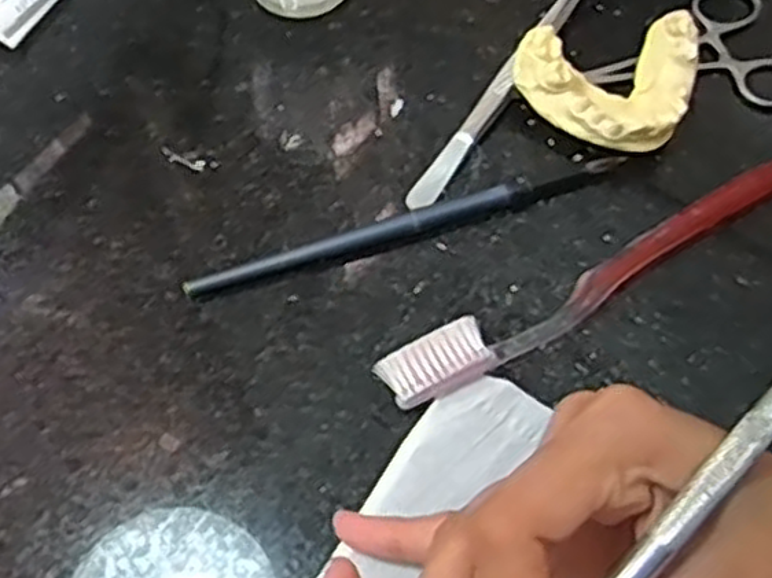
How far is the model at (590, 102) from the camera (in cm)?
35.4
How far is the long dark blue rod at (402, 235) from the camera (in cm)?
33.6
